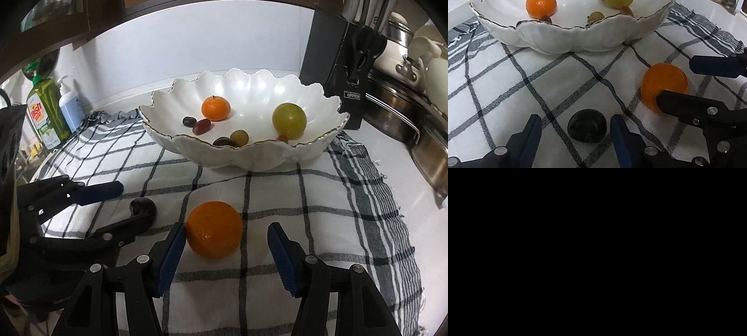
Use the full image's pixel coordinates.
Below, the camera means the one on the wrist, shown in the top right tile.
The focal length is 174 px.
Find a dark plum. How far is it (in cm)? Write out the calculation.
Location: (587, 129)
Endpoints: (584, 143), (591, 108)
Apparent span = sqrt((591 - 584)^2 + (143 - 108)^2) = 36 px
Actual span ≈ 2.7 cm
Depth = focal length * actual span / apparent span = 174 * 2.7 / 36 = 13.1 cm
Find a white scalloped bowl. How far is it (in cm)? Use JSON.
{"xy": [578, 40], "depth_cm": 14.6}
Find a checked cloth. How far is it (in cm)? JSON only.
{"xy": [465, 108], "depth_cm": 15.9}
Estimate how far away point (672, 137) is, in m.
0.125
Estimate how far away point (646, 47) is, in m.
0.204
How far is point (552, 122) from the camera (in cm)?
14.6
